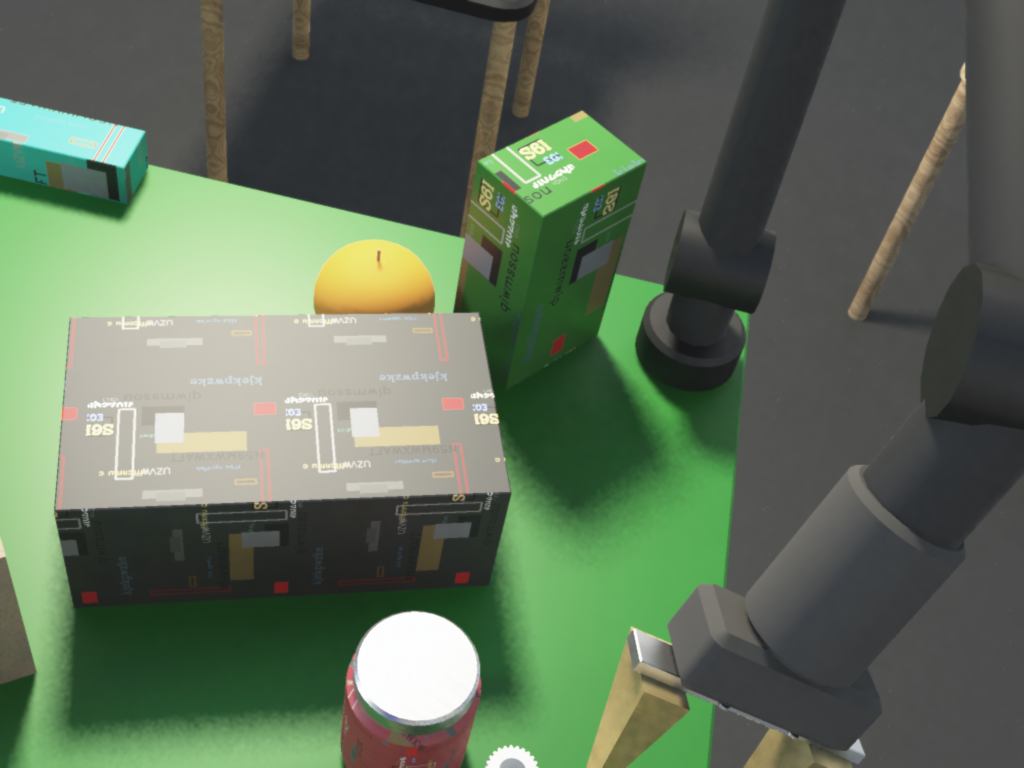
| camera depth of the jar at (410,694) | 0.661 m. |
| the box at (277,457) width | 0.167 m. |
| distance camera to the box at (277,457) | 0.734 m. |
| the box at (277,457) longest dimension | 0.243 m. |
